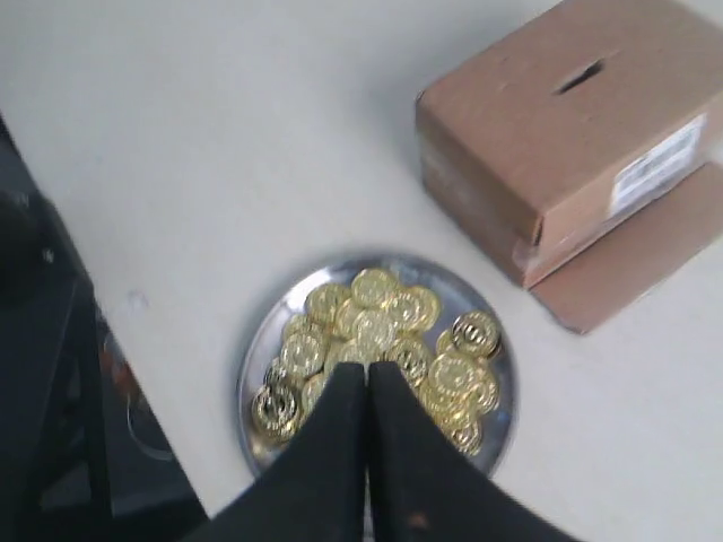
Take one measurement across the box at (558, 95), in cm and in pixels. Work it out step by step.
Real span ≈ 16.7 cm
Edges: (503, 39), (658, 197)
Span in the image = √((658 - 503)² + (197 - 39)²) = 221 px
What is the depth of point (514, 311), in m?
0.417
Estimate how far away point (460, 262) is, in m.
0.443
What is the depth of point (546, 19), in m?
0.421
